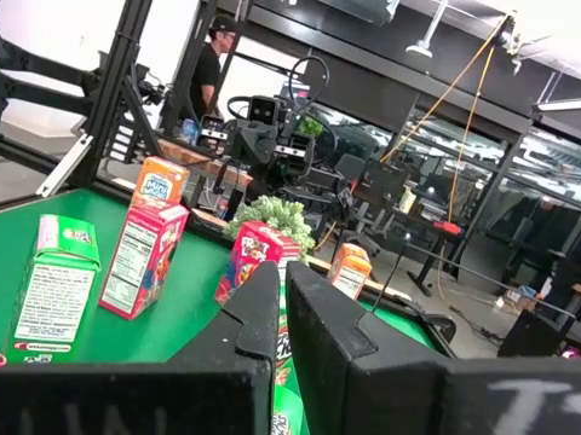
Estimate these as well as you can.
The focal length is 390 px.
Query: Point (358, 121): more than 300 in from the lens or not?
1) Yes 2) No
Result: 2
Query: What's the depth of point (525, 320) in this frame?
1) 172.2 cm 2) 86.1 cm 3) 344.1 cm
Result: 3
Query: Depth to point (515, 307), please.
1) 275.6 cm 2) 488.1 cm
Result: 2
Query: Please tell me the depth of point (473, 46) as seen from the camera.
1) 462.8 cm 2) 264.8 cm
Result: 1
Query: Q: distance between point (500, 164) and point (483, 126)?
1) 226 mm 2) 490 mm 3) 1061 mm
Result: 2
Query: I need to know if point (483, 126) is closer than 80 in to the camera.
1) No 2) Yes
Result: 1
